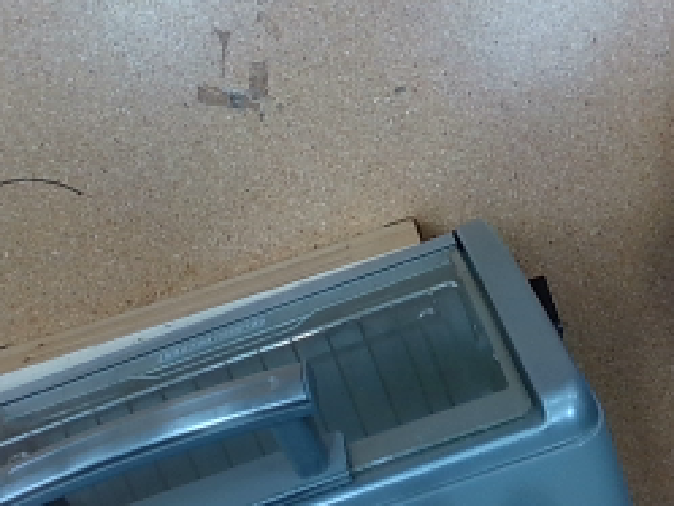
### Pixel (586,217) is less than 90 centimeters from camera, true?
yes

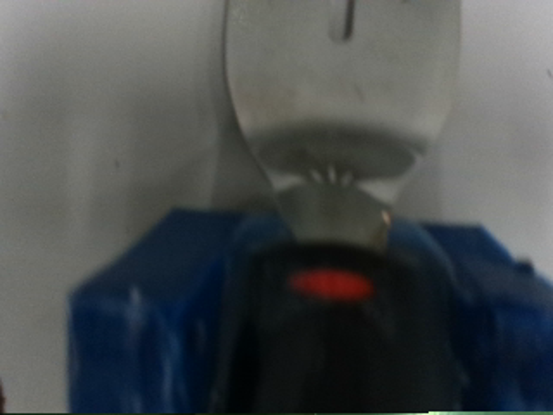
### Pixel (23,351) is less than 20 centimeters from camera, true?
yes

